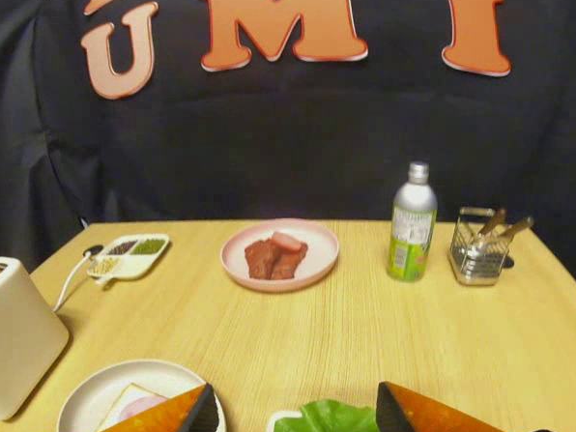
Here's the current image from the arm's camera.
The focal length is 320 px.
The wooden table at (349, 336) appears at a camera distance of 36.3 cm.
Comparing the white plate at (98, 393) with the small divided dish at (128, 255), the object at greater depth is the small divided dish.
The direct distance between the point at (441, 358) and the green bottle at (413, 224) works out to 20.1 cm.
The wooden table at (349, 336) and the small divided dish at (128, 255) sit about 48.8 cm from each other.
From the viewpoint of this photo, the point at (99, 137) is 86.0 cm away.
